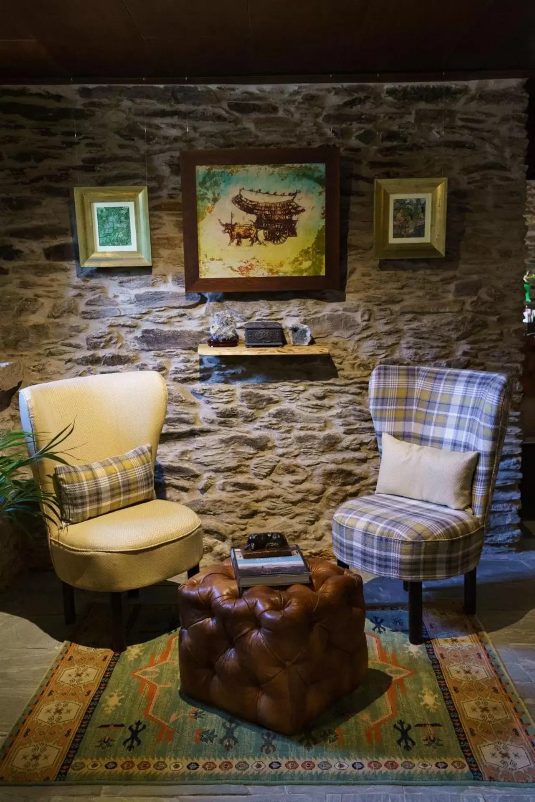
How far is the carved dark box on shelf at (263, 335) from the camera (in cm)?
366.6
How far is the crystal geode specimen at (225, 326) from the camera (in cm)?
368.6
